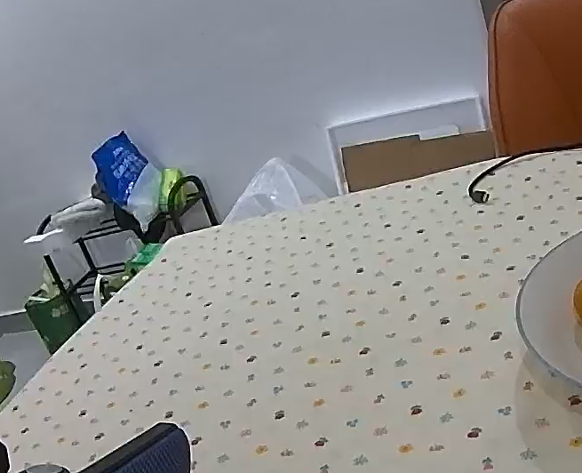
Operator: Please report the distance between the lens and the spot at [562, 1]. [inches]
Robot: 29.6 inches.
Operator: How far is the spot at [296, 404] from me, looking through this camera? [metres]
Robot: 0.406 metres.
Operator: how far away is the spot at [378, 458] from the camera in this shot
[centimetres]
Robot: 33.1 centimetres.
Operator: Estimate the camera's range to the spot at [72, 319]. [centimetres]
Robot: 231.0 centimetres.
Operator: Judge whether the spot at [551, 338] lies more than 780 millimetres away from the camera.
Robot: No.
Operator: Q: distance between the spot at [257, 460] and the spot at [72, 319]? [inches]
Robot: 82.6 inches.
